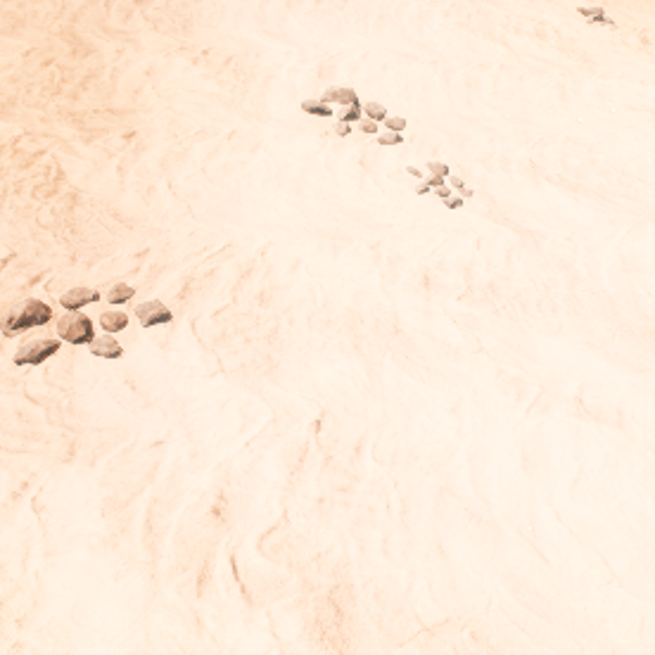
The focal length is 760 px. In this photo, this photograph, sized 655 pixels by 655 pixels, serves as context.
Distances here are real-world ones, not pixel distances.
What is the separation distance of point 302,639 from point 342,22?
6.14 metres

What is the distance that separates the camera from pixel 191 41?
6595mm

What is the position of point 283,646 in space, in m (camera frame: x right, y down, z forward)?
(-0.14, 1.12, 2.71)

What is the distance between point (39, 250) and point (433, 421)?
2373 mm

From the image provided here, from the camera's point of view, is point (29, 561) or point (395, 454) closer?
point (29, 561)

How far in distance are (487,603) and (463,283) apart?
82.6 inches

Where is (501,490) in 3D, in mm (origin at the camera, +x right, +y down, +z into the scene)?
(786, 720, 3343)

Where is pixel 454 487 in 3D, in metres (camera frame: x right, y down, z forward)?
(0.57, 0.71, 3.35)

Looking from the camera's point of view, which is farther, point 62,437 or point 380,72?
point 380,72

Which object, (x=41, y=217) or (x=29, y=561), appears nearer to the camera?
(x=29, y=561)

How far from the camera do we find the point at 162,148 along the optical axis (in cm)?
527

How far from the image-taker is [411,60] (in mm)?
7019

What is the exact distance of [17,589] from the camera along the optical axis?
2769 mm

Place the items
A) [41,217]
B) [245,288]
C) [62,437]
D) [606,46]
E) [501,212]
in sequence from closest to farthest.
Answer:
[62,437] < [245,288] < [41,217] < [501,212] < [606,46]

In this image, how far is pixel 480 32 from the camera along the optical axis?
7.85 m

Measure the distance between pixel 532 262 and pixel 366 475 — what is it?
2164 millimetres

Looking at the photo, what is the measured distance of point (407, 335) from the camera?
410 cm

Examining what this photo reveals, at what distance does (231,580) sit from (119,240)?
229cm

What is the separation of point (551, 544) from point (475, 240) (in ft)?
7.45

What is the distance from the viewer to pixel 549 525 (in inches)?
127

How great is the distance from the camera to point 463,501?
3.29 metres

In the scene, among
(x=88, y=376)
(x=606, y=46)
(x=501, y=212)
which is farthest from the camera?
(x=606, y=46)

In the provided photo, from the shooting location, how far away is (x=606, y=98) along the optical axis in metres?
7.14
